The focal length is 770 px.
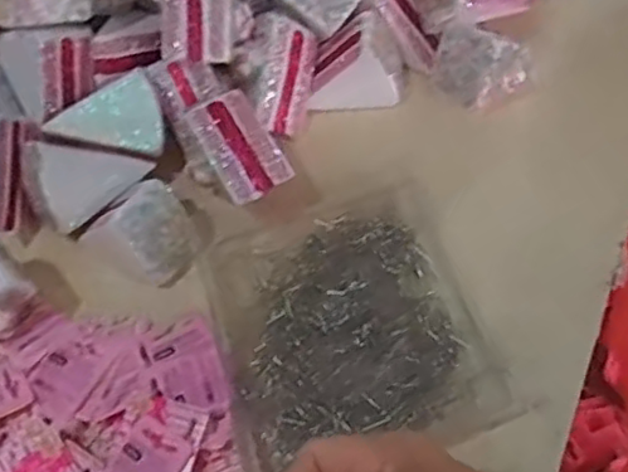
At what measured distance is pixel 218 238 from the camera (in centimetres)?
62.9

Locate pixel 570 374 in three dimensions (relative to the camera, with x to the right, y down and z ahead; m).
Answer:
(0.183, 0.099, 0.526)

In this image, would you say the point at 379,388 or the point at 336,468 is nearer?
the point at 336,468

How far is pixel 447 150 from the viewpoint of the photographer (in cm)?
64.5

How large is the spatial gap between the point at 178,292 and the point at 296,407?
154 millimetres

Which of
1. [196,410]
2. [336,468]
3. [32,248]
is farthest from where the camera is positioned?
[32,248]

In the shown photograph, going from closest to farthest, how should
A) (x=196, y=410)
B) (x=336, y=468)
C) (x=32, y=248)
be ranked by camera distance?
(x=336, y=468), (x=196, y=410), (x=32, y=248)

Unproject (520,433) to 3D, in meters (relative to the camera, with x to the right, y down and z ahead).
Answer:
(0.141, 0.135, 0.504)

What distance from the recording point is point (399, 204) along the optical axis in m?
0.62

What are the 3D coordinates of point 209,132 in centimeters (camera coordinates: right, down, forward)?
(-7.7, -7.7, 60.4)

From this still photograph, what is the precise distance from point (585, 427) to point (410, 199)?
281 millimetres

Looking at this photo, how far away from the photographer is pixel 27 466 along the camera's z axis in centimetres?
51.8

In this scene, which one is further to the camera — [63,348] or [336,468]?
[63,348]

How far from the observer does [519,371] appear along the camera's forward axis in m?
0.52

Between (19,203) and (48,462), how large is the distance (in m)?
0.22

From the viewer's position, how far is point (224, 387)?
0.54m

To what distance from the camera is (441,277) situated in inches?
22.58

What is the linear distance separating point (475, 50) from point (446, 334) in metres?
0.24

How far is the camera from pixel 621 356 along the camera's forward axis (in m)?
0.59

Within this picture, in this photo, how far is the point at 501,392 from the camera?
0.52m

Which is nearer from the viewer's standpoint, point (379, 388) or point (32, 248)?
point (379, 388)

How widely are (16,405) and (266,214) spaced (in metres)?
0.23

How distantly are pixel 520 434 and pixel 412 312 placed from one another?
11.9cm
